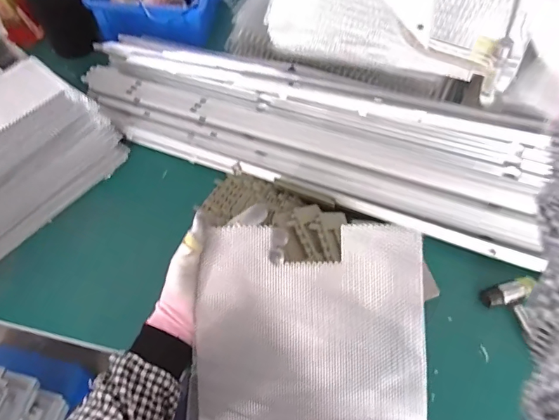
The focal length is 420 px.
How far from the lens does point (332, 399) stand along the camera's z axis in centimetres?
47.0

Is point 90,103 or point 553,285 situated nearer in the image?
point 553,285

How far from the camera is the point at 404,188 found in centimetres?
59.0

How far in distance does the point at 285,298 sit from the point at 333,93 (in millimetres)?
293

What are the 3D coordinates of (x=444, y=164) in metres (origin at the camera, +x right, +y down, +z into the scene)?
(0.215, -0.057, 0.578)

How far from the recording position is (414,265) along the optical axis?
470mm

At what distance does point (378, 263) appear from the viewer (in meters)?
0.477

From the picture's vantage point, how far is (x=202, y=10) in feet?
2.386

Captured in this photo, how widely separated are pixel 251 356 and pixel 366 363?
5.09 inches

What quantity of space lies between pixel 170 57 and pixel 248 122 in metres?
0.152

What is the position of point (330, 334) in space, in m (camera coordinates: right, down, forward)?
(0.057, 0.143, 0.480)

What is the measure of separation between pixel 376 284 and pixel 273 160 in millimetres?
236

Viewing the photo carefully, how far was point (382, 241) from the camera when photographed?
18.84 inches

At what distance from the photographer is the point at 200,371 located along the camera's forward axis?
46.5cm

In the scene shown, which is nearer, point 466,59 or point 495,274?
point 466,59

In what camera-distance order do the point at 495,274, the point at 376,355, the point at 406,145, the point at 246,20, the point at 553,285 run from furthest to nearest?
the point at 246,20 → the point at 406,145 → the point at 495,274 → the point at 376,355 → the point at 553,285

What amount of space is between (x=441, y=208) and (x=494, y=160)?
0.284ft

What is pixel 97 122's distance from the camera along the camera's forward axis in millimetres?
579

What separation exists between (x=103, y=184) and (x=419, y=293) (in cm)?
46.8

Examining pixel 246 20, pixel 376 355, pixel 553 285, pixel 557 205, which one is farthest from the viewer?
pixel 246 20

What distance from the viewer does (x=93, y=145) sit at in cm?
59.0

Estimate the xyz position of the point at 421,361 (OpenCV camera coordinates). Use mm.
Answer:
(151, 164, 455)

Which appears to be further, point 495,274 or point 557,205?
point 495,274
